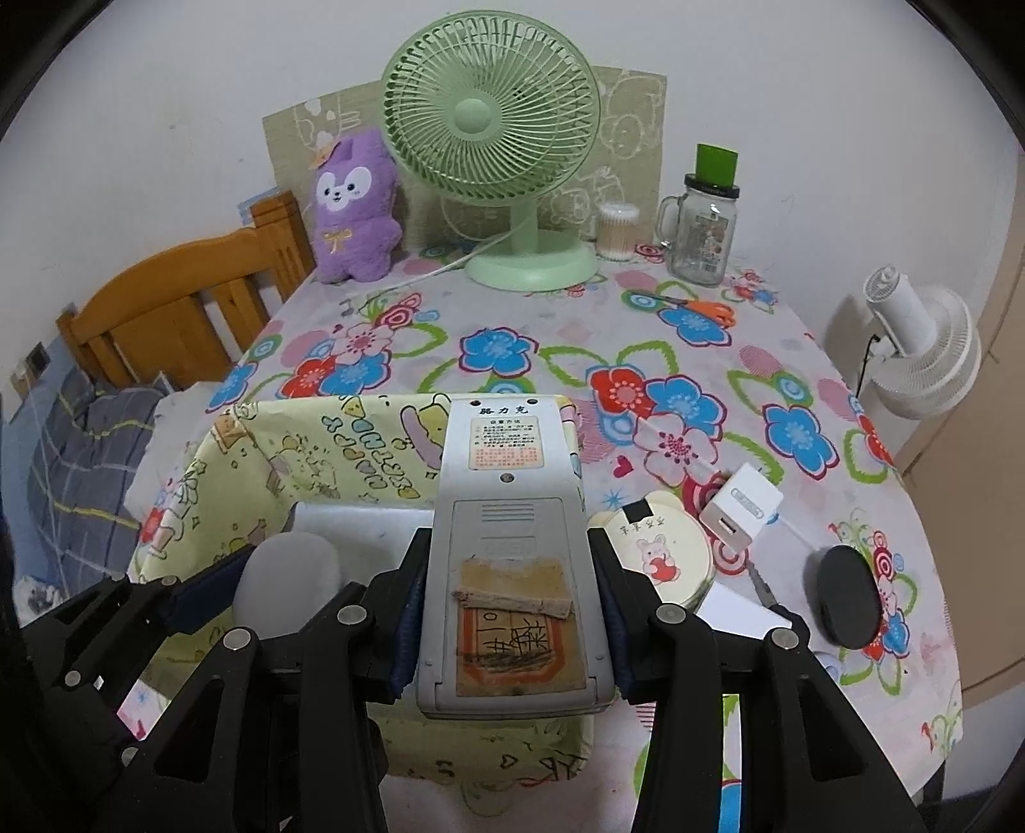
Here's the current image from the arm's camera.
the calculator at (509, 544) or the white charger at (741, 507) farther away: the white charger
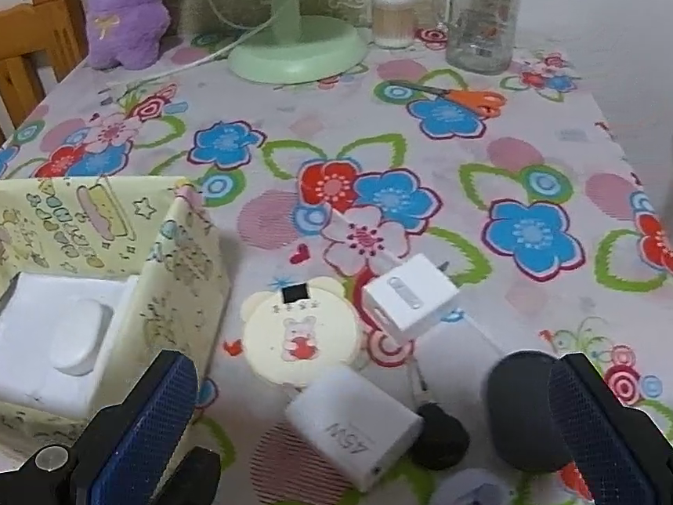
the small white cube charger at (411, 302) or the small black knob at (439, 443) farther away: the small white cube charger
